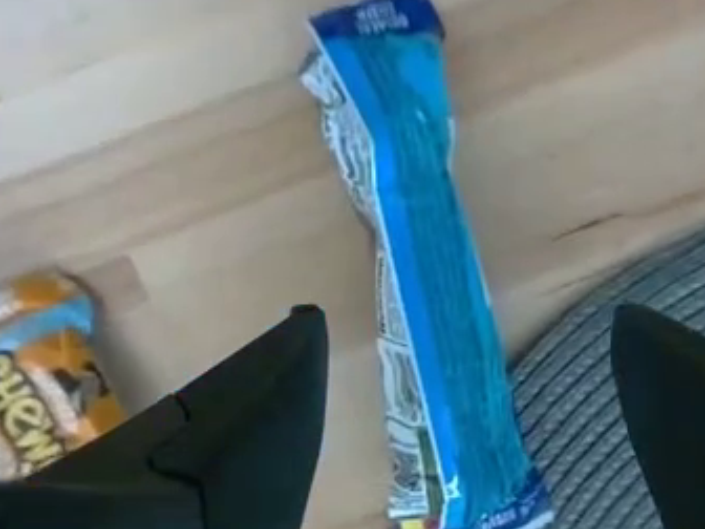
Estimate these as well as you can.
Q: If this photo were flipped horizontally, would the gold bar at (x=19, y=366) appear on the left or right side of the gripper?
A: right
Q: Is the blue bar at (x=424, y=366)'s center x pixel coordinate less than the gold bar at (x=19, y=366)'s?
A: no
